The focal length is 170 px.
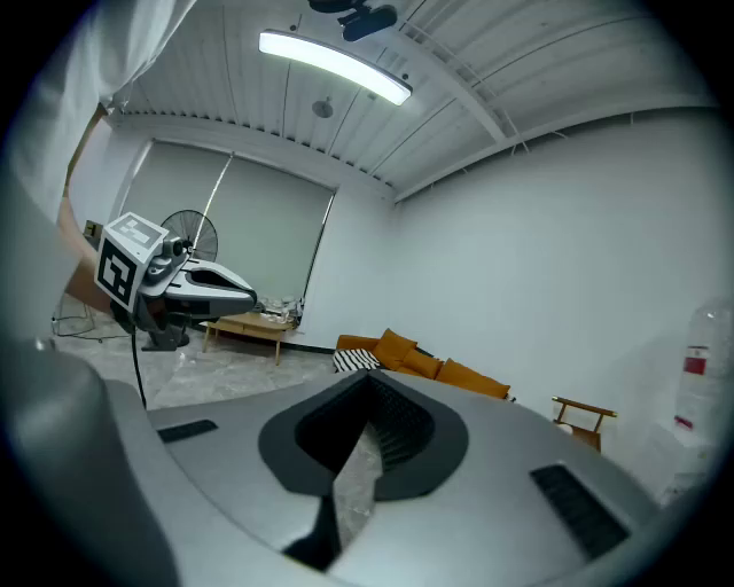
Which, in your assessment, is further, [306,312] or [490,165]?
[306,312]

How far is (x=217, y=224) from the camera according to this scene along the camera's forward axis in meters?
2.199

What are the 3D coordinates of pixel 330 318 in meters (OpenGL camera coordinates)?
(-0.598, -0.473, -2.829)

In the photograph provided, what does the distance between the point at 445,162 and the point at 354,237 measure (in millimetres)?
1812

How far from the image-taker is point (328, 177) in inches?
99.29

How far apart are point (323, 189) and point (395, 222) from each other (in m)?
1.440

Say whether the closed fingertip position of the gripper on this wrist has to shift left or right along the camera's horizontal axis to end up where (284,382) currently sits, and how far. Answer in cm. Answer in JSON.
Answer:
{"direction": "left", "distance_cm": 90.9}

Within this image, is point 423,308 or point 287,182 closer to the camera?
point 423,308

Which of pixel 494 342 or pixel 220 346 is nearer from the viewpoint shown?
pixel 494 342

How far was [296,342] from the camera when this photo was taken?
2650 millimetres

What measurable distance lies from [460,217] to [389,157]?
138.8 centimetres

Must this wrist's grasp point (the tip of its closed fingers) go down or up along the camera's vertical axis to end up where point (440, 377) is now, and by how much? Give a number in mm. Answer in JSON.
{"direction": "down", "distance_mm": 700}

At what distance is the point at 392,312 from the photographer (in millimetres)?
2534

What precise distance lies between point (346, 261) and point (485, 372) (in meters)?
2.428

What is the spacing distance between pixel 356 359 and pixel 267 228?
241.5 centimetres

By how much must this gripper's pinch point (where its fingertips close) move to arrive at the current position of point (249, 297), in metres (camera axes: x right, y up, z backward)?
(-0.099, 0.046, -0.033)

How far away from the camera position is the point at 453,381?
1196 mm

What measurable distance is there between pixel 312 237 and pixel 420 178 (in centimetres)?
202.7

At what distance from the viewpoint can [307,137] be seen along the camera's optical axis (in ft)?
6.590

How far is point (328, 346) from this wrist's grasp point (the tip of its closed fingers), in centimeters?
296.9

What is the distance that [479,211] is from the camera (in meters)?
1.547

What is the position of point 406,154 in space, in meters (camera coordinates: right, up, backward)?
(0.550, 1.878, -2.002)

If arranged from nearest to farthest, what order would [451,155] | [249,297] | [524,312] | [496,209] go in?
[249,297] < [524,312] < [496,209] < [451,155]

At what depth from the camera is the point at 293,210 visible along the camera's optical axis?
2636 millimetres

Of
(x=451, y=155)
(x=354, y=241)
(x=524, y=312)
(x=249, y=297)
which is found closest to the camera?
(x=249, y=297)

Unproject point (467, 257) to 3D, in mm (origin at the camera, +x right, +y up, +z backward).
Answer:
(1027, 332, -1607)

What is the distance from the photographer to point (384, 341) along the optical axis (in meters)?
2.165
